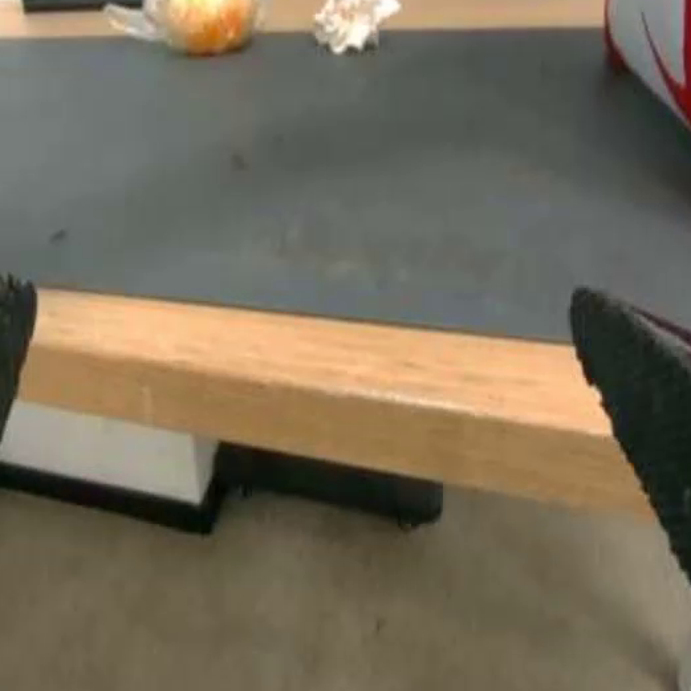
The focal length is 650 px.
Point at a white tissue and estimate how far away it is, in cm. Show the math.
Pixel: (346, 23)
Opposite edges: (323, 6), (378, 29)
Span in the image = sqrt((378 - 323)^2 + (29 - 6)^2) = 60 px
Real span: about 4.9 cm
Depth = focal length * real span / span in the image = 650 * 4.9 / 60 = 53.1 cm
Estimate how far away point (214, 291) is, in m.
0.260
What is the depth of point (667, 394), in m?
0.099
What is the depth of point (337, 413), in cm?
21.7
